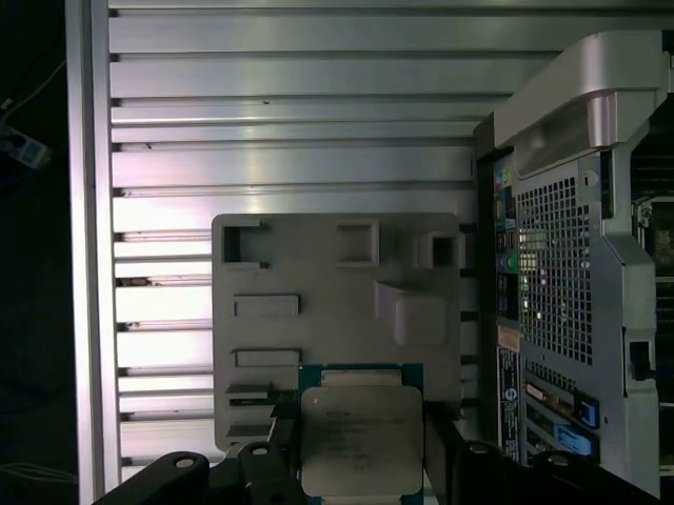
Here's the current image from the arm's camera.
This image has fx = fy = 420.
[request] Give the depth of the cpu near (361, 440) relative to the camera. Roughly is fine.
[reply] ~14 centimeters.
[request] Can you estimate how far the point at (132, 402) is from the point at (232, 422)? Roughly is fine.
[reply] ~9 centimeters.
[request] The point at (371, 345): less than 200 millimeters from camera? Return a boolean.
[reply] False
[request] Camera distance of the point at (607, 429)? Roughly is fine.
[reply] ~22 centimeters.
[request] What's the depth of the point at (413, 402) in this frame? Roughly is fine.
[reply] ~14 centimeters.
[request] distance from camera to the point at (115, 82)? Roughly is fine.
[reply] ~36 centimeters.
